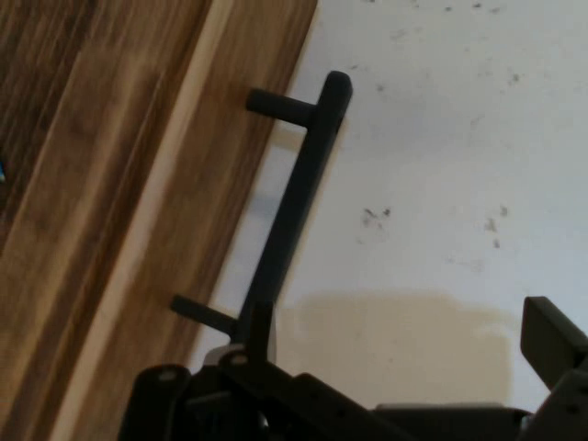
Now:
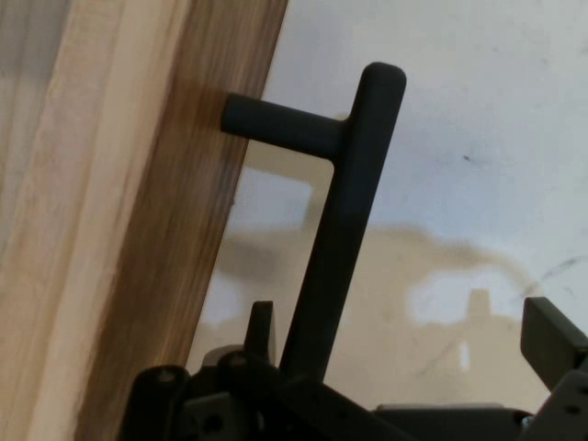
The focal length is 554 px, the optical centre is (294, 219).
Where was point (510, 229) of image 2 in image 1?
out of view
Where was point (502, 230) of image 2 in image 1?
out of view
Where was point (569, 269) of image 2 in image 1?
out of view
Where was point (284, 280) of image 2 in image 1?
hidden
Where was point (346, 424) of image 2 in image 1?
on the gripper
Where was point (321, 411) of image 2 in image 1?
on the gripper
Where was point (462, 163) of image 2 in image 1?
out of view
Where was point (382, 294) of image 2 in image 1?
out of view
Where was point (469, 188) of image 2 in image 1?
out of view
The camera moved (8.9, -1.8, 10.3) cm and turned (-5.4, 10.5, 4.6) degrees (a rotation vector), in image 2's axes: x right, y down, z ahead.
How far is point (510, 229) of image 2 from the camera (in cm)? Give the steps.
Same point in image 1: out of view, so can't triangulate
Depth ≈ 24.0 cm
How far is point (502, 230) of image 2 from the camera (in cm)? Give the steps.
Same point in image 1: out of view, so can't triangulate
Depth ≈ 24.0 cm
